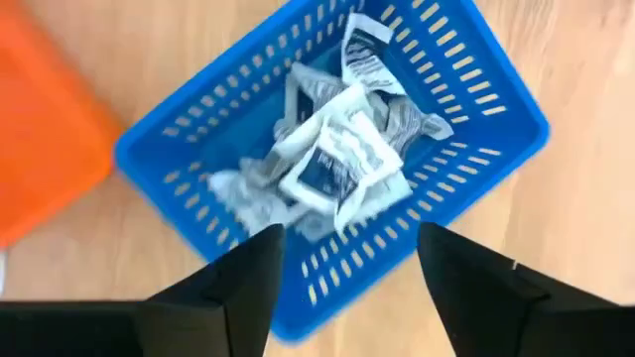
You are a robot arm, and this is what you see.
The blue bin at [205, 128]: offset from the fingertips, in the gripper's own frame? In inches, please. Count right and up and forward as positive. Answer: [-2.7, +0.9, +2.5]
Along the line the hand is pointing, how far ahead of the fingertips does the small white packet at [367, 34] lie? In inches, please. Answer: 3.3
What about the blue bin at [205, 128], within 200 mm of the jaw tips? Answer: yep
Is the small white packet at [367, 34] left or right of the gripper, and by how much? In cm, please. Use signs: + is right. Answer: +1.4
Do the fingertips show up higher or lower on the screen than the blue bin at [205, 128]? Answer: lower
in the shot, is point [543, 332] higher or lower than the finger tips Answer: lower
